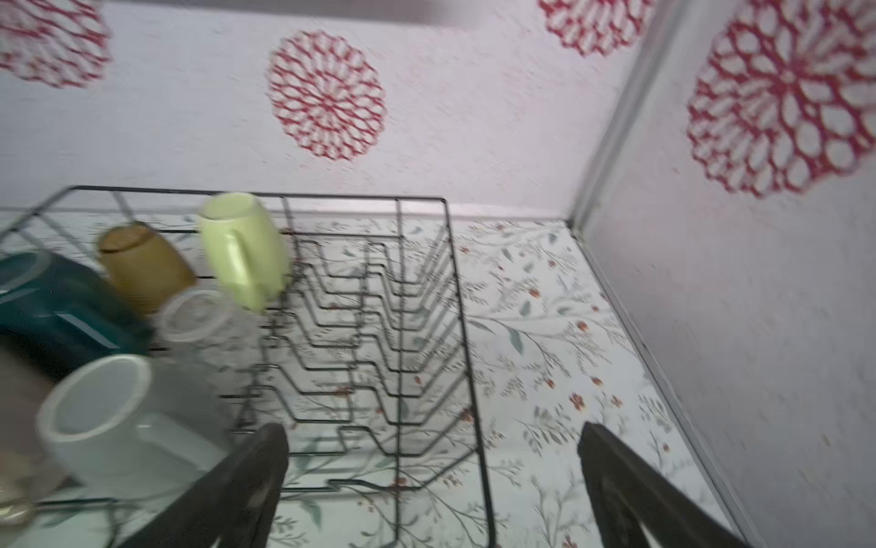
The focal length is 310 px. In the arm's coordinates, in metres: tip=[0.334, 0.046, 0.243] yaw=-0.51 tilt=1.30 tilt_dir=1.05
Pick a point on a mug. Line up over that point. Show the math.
Mug: at (247, 254)
Where the gripper would land: below the image
Error right in the image: about -0.201 m
Error up in the image: about 0.216 m
Image right, in the arm's axes = (cos(yaw), sin(yaw)) = (cos(-0.51), sin(-0.51)) = (0.873, -0.488)
Image up, in the arm's axes = (-sin(yaw), cos(yaw)) = (0.488, 0.873)
Move = error right * image right + error up * image up = -0.201 * (0.873, -0.488) + 0.216 * (0.488, 0.873) = (-0.070, 0.287) m
Target = tip + move = (0.334, 0.046) + (-0.070, 0.287) = (0.264, 0.333) m
Length of the move = sqrt((-0.070)^2 + 0.287^2) = 0.295 m
Lined up to begin with (within 0.02 m)? 0.295 >= 0.02, so no
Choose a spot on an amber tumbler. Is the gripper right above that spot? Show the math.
Amber tumbler: at (150, 272)
Where the gripper would land: below the image
Error right in the image: about -0.314 m
Error up in the image: about 0.208 m
Image right, in the arm's axes = (cos(yaw), sin(yaw)) = (cos(-0.51), sin(-0.51)) = (0.873, -0.488)
Image up, in the arm's axes = (-sin(yaw), cos(yaw)) = (0.488, 0.873)
Move = error right * image right + error up * image up = -0.314 * (0.873, -0.488) + 0.208 * (0.488, 0.873) = (-0.173, 0.335) m
Target = tip + move = (0.334, 0.046) + (-0.173, 0.335) = (0.161, 0.381) m
Length of the move = sqrt((-0.173)^2 + 0.335^2) = 0.377 m
Lined up (within 0.02 m)? 0.377 >= 0.02, so no
